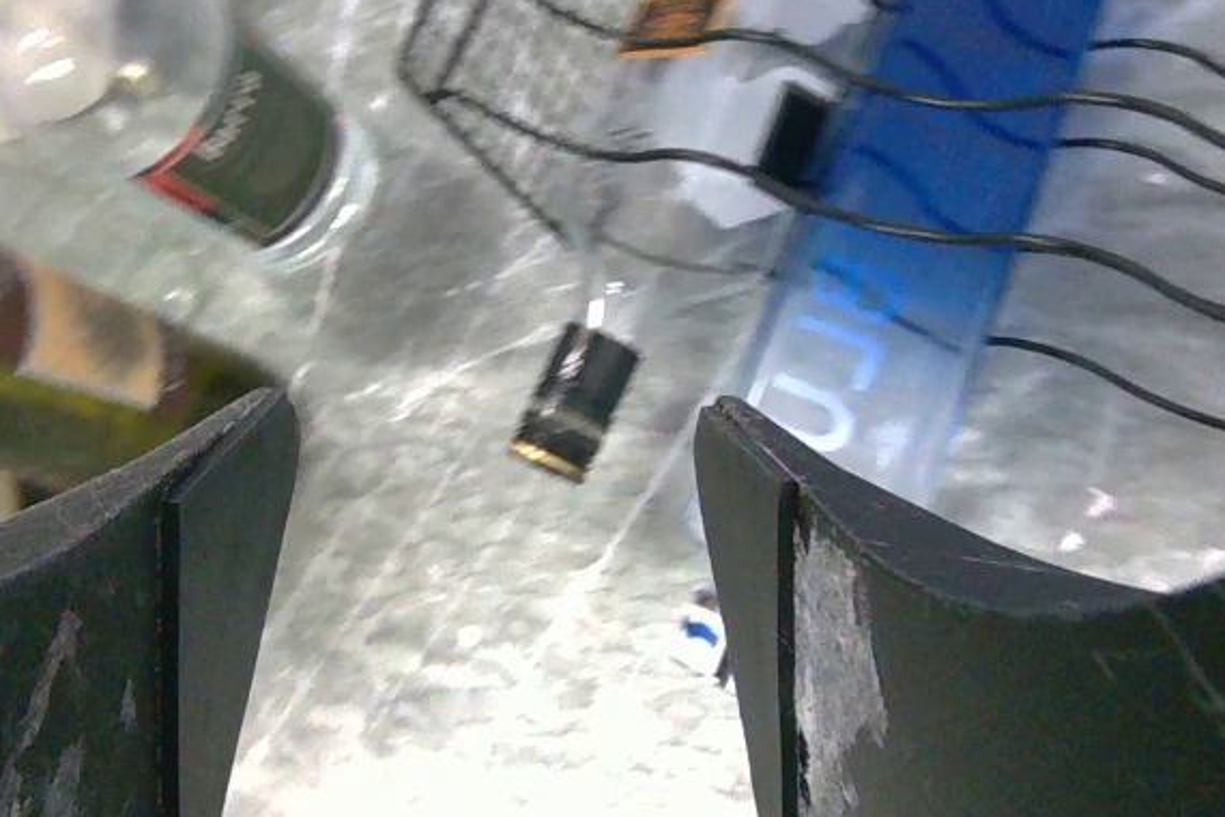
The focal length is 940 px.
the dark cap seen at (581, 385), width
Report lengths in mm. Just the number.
26
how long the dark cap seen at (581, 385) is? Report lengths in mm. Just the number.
48
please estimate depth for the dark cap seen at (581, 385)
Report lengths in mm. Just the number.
309
